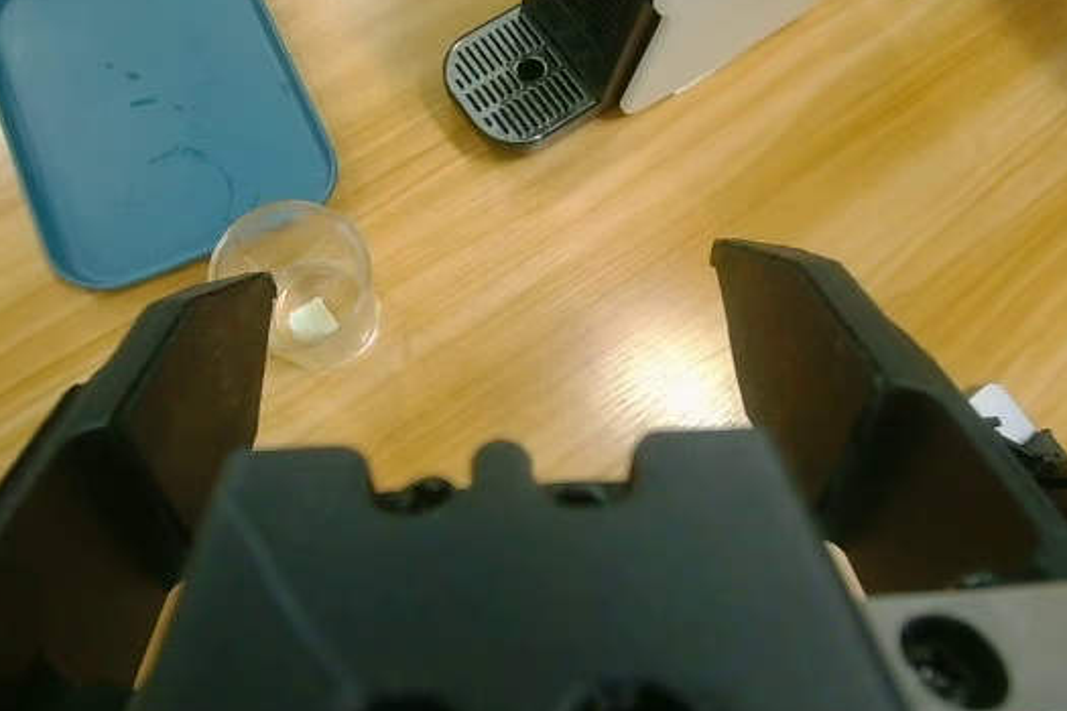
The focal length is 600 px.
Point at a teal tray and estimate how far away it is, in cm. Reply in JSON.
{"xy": [139, 76], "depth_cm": 37.9}
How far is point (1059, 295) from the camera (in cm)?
40.5
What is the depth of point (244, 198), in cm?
36.8
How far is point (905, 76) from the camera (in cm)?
43.5
